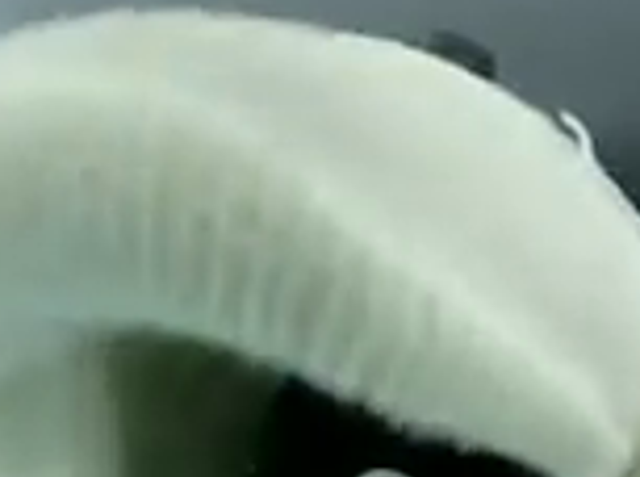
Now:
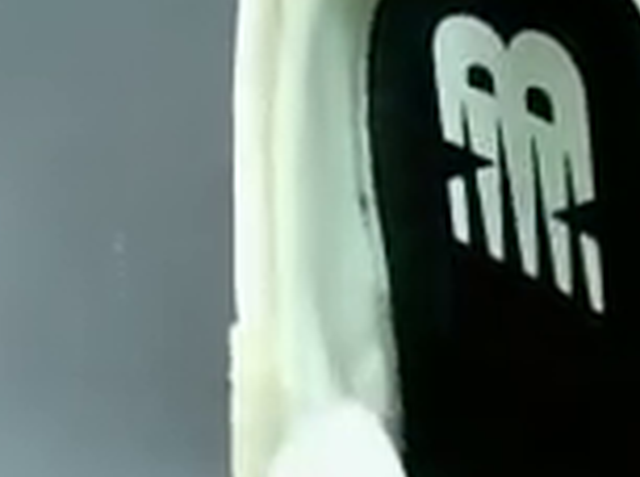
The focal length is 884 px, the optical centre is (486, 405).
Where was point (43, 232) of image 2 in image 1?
out of view
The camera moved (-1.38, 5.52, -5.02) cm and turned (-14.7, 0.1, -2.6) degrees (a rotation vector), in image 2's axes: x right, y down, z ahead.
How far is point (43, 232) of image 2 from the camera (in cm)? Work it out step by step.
Match in image 1: out of view, so can't triangulate
Estimated depth ≈ 22.2 cm
